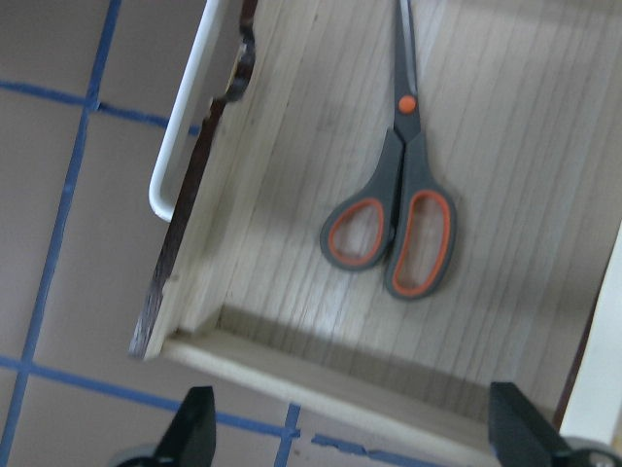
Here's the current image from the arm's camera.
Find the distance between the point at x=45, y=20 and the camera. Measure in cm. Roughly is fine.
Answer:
approximately 40 centimetres
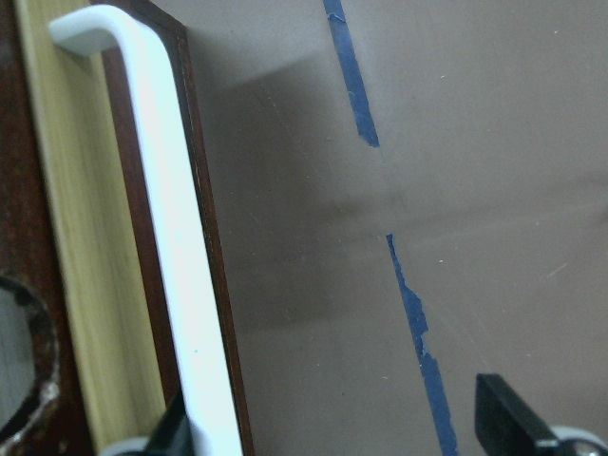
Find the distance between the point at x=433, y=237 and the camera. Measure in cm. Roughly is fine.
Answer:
approximately 25 centimetres
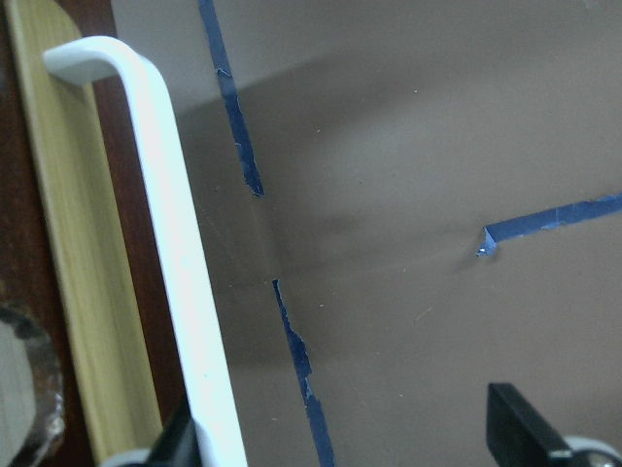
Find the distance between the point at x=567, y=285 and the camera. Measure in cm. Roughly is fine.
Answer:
approximately 23 centimetres
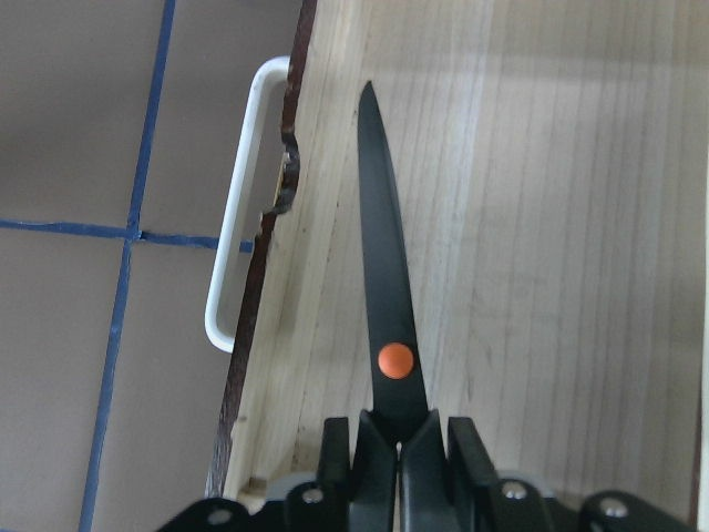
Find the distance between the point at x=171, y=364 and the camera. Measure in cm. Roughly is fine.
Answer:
approximately 39 centimetres
